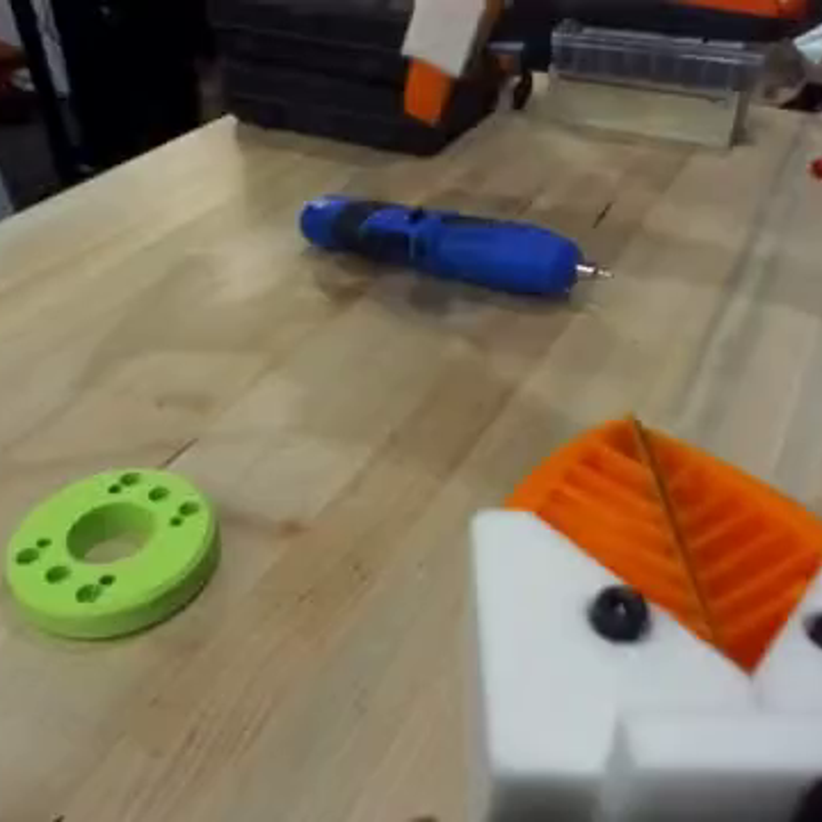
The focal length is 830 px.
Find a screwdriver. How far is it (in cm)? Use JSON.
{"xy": [498, 254], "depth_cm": 54.9}
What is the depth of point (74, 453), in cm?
44.4
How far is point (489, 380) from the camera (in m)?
0.495
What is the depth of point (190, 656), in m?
0.342
